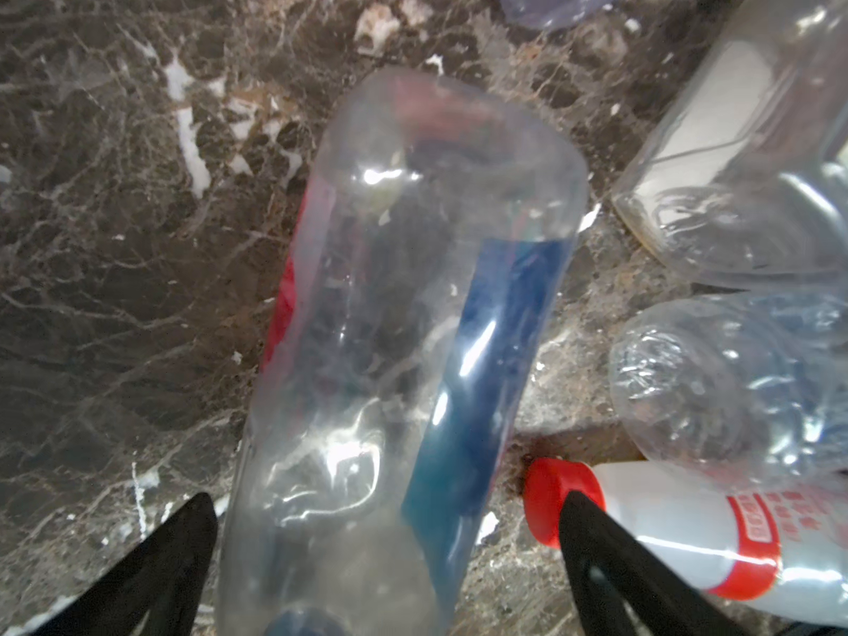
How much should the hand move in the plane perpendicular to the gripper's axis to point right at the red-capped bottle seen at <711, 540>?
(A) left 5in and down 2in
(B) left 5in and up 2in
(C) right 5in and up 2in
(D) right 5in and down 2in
(D) right 5in and down 2in
